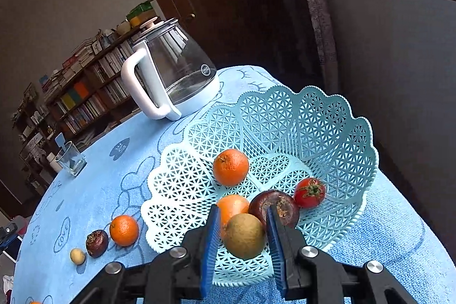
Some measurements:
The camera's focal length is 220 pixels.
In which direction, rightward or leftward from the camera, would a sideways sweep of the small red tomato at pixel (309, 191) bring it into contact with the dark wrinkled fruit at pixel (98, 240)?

Leftward

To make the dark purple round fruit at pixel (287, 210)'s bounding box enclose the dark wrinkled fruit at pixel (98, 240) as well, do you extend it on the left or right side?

Left

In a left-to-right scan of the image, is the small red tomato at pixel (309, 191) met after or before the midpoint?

After

